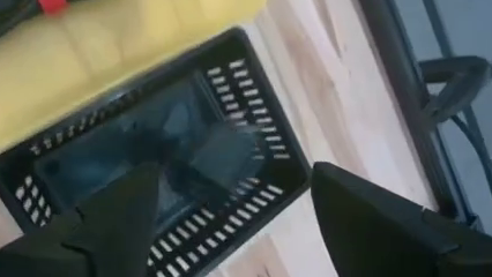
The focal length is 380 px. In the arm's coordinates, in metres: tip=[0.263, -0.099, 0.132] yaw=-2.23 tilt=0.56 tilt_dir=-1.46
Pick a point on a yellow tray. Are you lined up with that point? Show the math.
Yellow tray: pixel (107, 46)
Spot straight below the gripper: (124, 143)
Gap right in the picture ~ -0.011 m
Gap up in the picture ~ 0.063 m
Picture right, in the arm's axes = (cos(yaw), sin(yaw)) = (cos(-2.23), sin(-2.23)) = (-0.612, -0.790)
Picture up, in the arm's axes = (-sin(yaw), cos(yaw)) = (0.790, -0.612)
Move = gap right * picture right + gap up * picture up = -0.011 * (-0.612, -0.790) + 0.063 * (0.790, -0.612) = (0.057, -0.030) m
Target = tip + move = (0.263, -0.099) + (0.057, -0.030) = (0.320, -0.129) m
Length of the move = sqrt(0.057**2 + (-0.030)**2) = 0.064 m
Lined up (within 0.02 m)? 0.064 >= 0.02, so no
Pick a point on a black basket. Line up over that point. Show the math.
Black basket: pixel (198, 225)
Spot straight below the gripper: (124, 143)
Gap right in the picture ~ 0.043 m
Gap up in the picture ~ -0.053 m
Picture right, in the arm's axes = (cos(yaw), sin(yaw)) = (cos(-2.23), sin(-2.23)) = (-0.612, -0.790)
Picture up, in the arm's axes = (-sin(yaw), cos(yaw)) = (0.790, -0.612)
Move = gap right * picture right + gap up * picture up = 0.043 * (-0.612, -0.790) + (-0.053) * (0.790, -0.612) = (-0.068, -0.002) m
Target = tip + move = (0.263, -0.099) + (-0.068, -0.002) = (0.195, -0.101) m
Length of the move = sqrt((-0.068)**2 + (-0.002)**2) = 0.068 m
Lined up already (within 0.02 m)? 0.068 >= 0.02, so no
